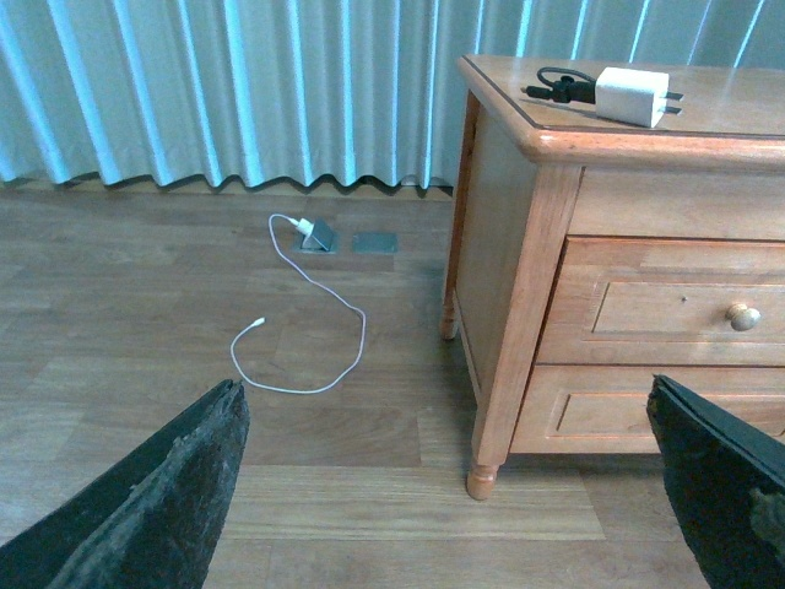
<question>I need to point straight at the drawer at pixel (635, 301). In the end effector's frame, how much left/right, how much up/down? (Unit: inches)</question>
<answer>Move 9.0 inches right and 6.6 inches down.</answer>
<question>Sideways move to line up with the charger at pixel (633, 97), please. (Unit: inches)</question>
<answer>Best guess: 6.9 inches right.</answer>
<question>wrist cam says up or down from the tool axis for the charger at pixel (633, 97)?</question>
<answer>Go up.</answer>
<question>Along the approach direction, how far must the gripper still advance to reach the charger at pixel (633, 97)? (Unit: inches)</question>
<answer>Around 12.6 inches forward.</answer>
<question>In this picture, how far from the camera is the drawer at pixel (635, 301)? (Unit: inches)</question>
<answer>I'd say 18.7 inches.</answer>
